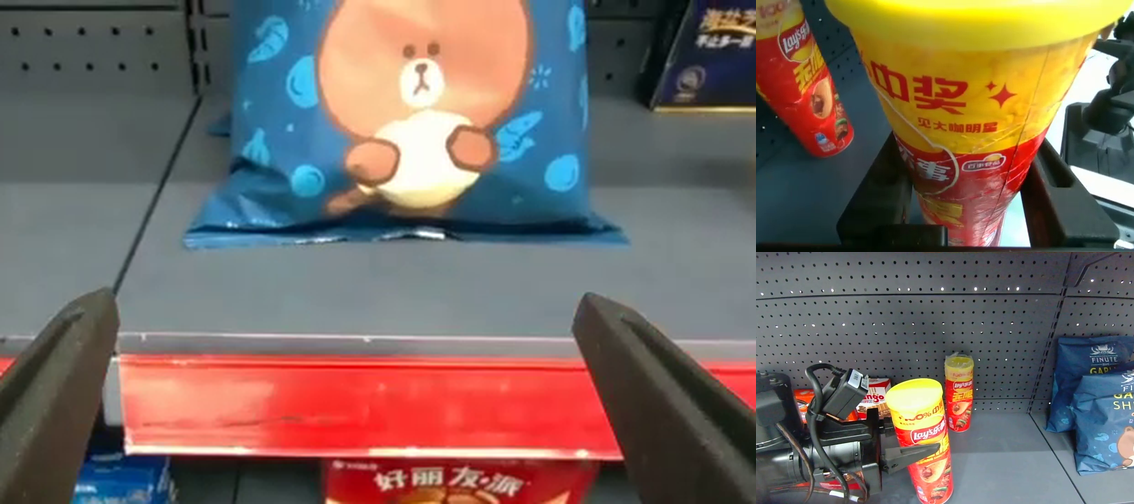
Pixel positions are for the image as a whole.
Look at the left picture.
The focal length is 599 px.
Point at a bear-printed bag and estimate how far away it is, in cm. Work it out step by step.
Location: (402, 110)
Endpoints: (227, 124), (589, 119)
Span in pixels = √((589 − 227)² + (124 − 119)²) = 362 px
True span ≈ 15.8 cm
Distance from the camera = focal length × true span / span in pixels = 599 × 15.8 / 362 = 26.1 cm
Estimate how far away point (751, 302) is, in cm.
24.7
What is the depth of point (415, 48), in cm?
23.5
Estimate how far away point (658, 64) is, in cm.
41.4
